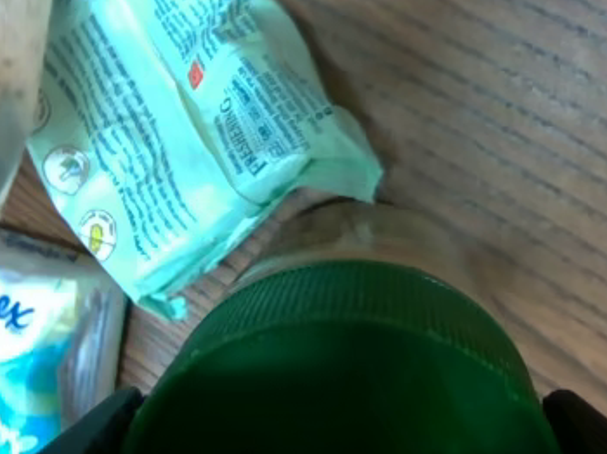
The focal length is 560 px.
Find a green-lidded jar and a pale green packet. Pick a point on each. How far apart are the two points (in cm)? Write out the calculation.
Green-lidded jar: pixel (340, 409), depth ≈ 7.2 cm
Pale green packet: pixel (189, 122), depth ≈ 12.4 cm
Gap in the image plane ≈ 5.7 cm
Depth gap = 12.4 - 7.2 = 5.2 cm
Distance = sqrt(gap in the image plane^2 + depth gap^2) = sqrt(5.7^2 + 5.2^2) = 7.7 cm
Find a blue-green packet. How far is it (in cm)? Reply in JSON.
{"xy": [9, 302], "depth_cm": 13.9}
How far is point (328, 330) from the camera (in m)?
0.071
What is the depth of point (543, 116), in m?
0.147
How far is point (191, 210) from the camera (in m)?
0.127
